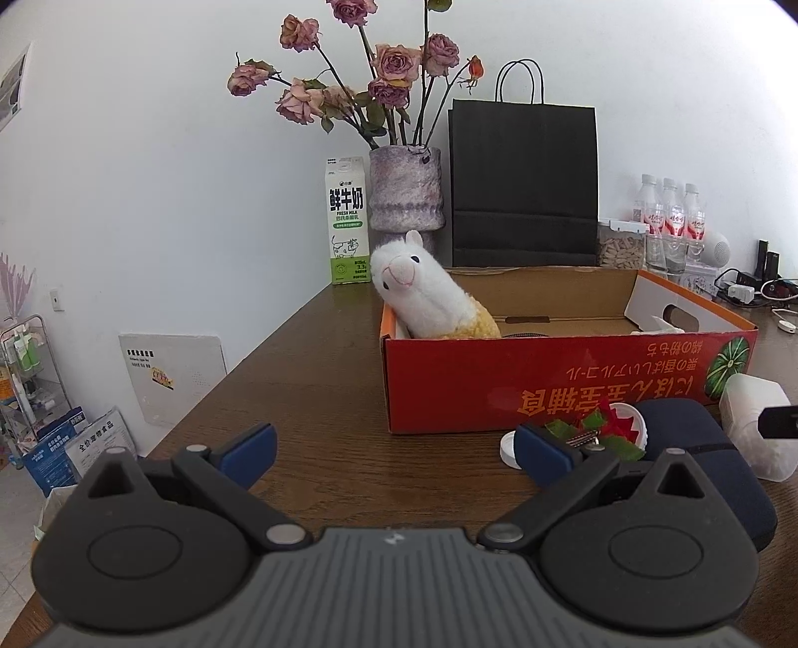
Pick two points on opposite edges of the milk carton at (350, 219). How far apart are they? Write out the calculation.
Actual span ≈ 6.9 cm
Opposite edges: (328, 221), (366, 219)
Span in the image = √((366 − 328)² + (221 − 219)²) = 38 px
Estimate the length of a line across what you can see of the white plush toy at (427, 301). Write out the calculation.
Actual span ≈ 4.6 cm
Opposite edges: (404, 322), (452, 280)
Span in the image = √((452 − 404)² + (322 − 280)²) = 64 px
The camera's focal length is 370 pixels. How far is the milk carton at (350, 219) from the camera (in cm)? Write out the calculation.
Distance from the camera = focal length × actual span / span in the image = 370 × 6.9 / 38 = 67.2 cm
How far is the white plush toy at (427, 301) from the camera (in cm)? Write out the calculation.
Distance from the camera = focal length × actual span / span in the image = 370 × 4.6 / 64 = 26.6 cm
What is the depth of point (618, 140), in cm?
58.7
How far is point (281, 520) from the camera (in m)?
0.064
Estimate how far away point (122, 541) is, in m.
0.045
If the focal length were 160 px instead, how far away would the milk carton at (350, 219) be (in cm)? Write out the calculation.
Distance from the camera = focal length × actual span / span in the image = 160 × 6.9 / 38 = 29.1 cm
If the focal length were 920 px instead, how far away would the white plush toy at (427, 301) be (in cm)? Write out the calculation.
Distance from the camera = focal length × actual span / span in the image = 920 × 4.6 / 64 = 66.1 cm
